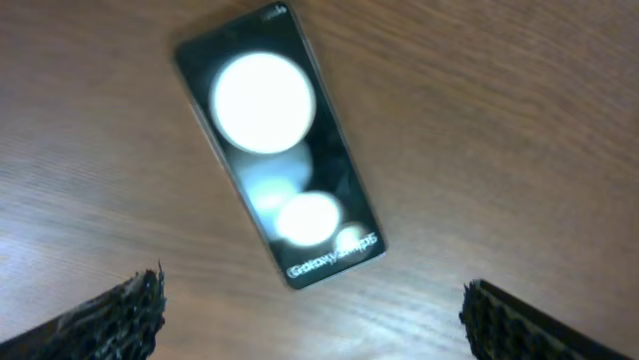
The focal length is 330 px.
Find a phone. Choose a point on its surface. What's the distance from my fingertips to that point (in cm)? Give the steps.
Where the fingertips would meet: at (316, 295), depth ≈ 9.5 cm
Phone: at (247, 66), depth ≈ 18.5 cm
Ahead = object depth - fingertip depth = 18.5 - 9.5 = 9.0 cm
Right of the fingertips ≈ -4.1 cm
Down from the fingertips ≈ -9.9 cm
Total distance = √(ahead² + right² + down²) = √(9.0² + (-4.1)² + (-9.9)²) = 14.0 cm
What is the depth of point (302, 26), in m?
0.187
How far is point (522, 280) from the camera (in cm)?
23.4
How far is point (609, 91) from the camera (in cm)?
20.9
